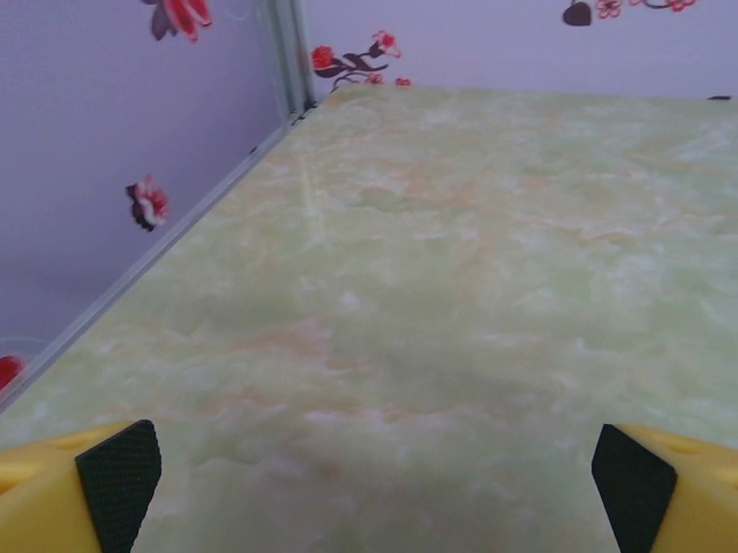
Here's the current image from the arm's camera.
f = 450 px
- camera to pixel (555, 427) longer than camera to pixel (570, 336)? Reply YES or NO.
= NO
- For this image, determine the depth of pixel (248, 322). I need it in mm. Number only.
= 240
- Give the depth of pixel (604, 31) relative to the camera. I need it in mm. Number only.
= 385
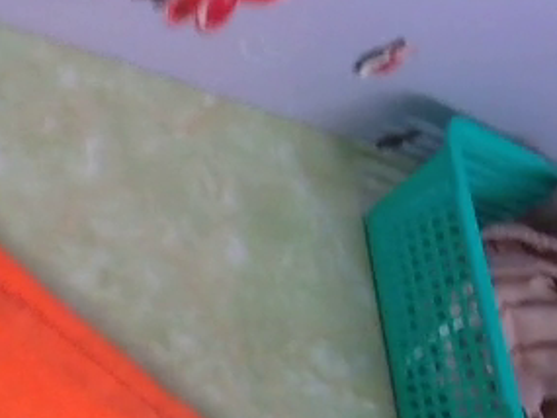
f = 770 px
- camera to pixel (339, 194) longer than camera to pixel (139, 338)? Reply YES or NO.
= YES
- For this image, determine the depth of pixel (518, 405). I need it in mm. Number only.
= 493
- Give the depth of pixel (325, 385) relative to the camera. I need it in mm. Number only.
= 530
